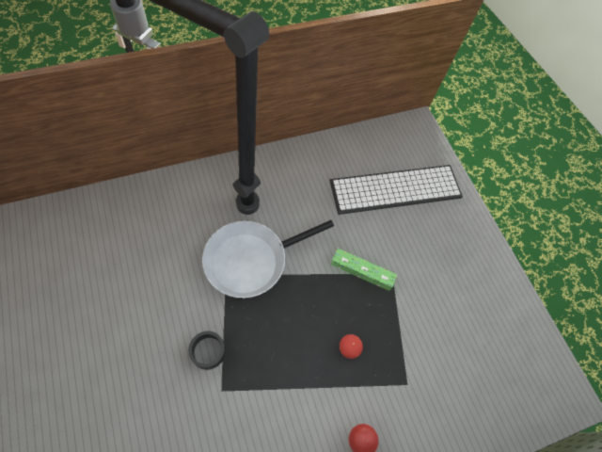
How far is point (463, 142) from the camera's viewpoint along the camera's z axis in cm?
273.5

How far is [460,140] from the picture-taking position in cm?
274.0

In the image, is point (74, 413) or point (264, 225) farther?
point (264, 225)

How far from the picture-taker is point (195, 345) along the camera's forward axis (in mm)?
1171

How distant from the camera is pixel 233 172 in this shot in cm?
143.8

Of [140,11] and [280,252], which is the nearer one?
[140,11]

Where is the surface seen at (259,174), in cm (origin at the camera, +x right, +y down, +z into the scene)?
(-13.9, -17.1, 144.3)

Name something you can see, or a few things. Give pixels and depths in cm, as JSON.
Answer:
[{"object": "pan", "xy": [248, 257], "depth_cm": 130.7}, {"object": "box", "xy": [364, 269], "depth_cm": 128.6}, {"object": "keyboard", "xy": [394, 189], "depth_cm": 144.1}]

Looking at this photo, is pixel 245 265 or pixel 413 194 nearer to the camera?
pixel 245 265

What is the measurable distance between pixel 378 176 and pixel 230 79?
1.898 ft

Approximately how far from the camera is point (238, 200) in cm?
135.5

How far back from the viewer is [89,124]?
3.799 ft

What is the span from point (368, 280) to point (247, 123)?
60.0 centimetres

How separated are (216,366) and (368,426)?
422mm

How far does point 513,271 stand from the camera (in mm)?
1364

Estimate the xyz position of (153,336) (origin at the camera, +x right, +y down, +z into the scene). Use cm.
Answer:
(-40.4, 30.3, 118.9)

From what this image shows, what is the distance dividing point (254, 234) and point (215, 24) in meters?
0.675

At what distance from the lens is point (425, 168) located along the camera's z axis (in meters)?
1.493
